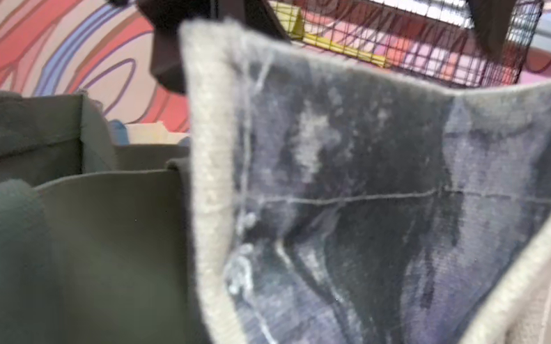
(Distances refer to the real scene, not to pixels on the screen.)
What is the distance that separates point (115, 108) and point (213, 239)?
666mm

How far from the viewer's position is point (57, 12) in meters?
0.698

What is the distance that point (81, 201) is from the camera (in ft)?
0.746

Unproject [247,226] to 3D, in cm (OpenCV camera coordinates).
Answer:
(-0.4, 0.8, 7.6)

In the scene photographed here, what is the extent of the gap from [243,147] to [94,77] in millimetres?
678

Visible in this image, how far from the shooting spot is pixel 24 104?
13.90 inches

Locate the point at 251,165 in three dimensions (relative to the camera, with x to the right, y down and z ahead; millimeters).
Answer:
(-3, -1, 73)

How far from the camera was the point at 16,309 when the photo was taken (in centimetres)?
18.0

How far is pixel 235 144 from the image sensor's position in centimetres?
7.1

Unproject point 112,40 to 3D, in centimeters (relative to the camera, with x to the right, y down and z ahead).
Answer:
(-19.5, -14.8, 69.1)

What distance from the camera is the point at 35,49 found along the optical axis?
2.340ft

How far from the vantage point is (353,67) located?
0.080m

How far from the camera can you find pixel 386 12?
0.615m

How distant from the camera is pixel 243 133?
7.1 cm
